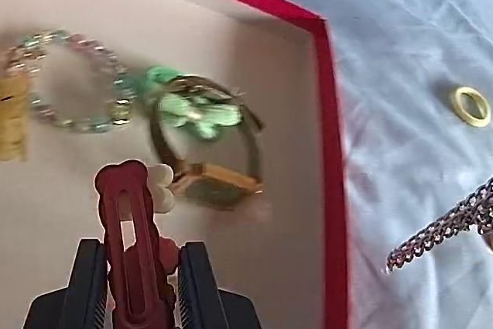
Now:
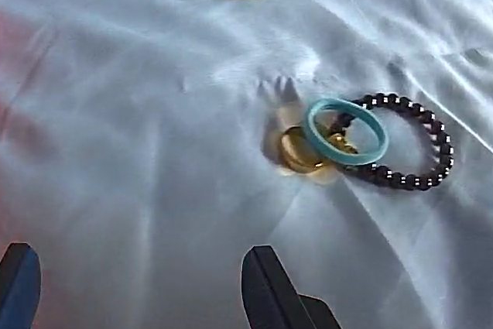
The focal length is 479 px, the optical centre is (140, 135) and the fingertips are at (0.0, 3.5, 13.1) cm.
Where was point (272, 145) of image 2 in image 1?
[485, 231]
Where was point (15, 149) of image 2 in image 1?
[356, 189]
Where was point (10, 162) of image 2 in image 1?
[356, 198]
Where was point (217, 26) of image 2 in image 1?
[458, 141]
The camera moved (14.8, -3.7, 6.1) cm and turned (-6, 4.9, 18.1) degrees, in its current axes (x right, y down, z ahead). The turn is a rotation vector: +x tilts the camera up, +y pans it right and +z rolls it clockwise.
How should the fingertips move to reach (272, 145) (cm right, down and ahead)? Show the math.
In image 1: (485, 231)
Lens distortion: too large to triangulate
Depth: about 20.5 cm
Right of the camera: about 5.8 cm
Down from the camera: about 0.4 cm
Offset = (right, down, depth) - fingertips = (5.8, 0.4, 20.5) - (0.0, 3.5, 13.1) = (5.8, -3.1, 7.4) cm
Between the fingers? no
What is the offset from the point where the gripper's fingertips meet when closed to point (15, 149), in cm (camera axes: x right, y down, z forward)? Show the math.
In image 1: (356, 189)
Lens distortion: too large to triangulate
Depth: about 19.1 cm
Right of the camera = (x - centre x) * depth / focal length = (15 - 140) * 19.1 / 479 = -5.0 cm
Down from the camera = (y - centre y) * depth / focal length = (149 - 135) * 19.1 / 479 = 0.6 cm
Offset = (right, down, depth) - fingertips = (-5.0, 0.6, 19.1) - (0.0, 3.5, 13.1) = (-5.0, -2.9, 6.0) cm
Between the fingers? no
